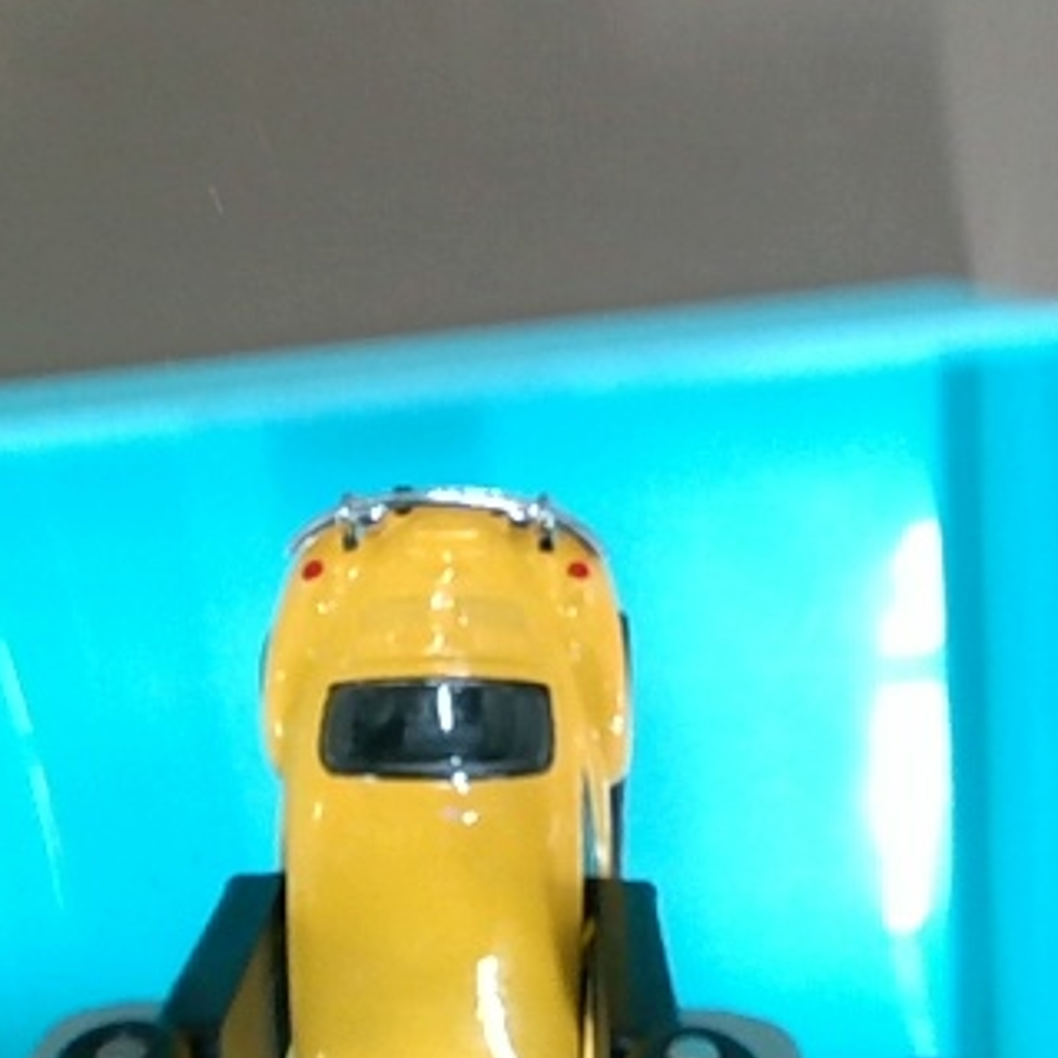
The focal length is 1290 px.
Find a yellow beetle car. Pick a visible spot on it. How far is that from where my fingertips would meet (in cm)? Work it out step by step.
Where the fingertips would meet: at (447, 956), depth ≈ 16.4 cm
Yellow beetle car: at (442, 933), depth ≈ 13.9 cm
Forward = object depth − fingertip depth = 13.9 − 16.4 = -2.5 cm
Right of the fingertips ≈ 0.1 cm
Down from the fingertips ≈ -1.2 cm
Total distance = √(forward² + right² + down²) = √((-2.5)² + 0.1² + (-1.2)²) = 2.8 cm
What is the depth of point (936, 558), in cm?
30.0
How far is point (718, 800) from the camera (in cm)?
32.3
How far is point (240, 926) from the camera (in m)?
0.145
